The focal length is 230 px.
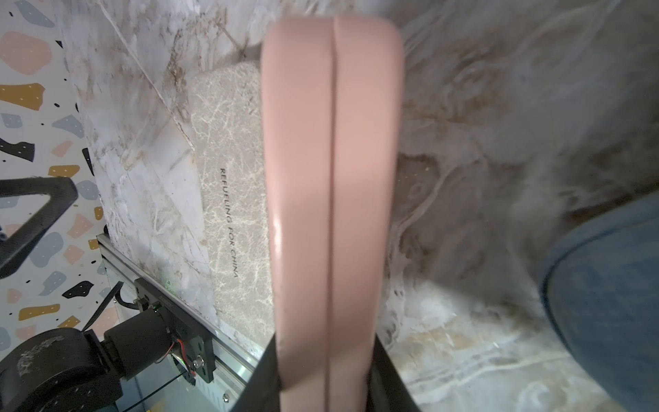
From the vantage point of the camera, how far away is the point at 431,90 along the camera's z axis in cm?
9.8

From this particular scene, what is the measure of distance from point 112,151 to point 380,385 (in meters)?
0.429

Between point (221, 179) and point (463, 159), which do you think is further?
point (221, 179)

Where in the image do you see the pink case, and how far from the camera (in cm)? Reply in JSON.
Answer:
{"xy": [332, 178], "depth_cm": 4.7}

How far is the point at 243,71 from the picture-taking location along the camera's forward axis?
0.109m

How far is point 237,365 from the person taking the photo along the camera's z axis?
25.2cm

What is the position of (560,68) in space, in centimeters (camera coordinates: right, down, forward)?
(7.8, -4.2, 7.7)

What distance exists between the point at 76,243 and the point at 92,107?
0.291 m

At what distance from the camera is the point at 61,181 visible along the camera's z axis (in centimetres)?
16.2

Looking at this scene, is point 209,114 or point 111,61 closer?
point 209,114

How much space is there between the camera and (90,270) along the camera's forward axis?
1.610 feet

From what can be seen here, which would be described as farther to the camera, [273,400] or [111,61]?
[111,61]

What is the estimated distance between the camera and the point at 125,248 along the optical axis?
394 mm

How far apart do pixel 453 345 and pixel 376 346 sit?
6.4 cm

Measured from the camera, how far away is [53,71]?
401mm

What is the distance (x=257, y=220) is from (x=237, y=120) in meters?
0.050

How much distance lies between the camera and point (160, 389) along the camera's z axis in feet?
1.485

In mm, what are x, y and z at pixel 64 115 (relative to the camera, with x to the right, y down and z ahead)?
(-474, -151, 420)
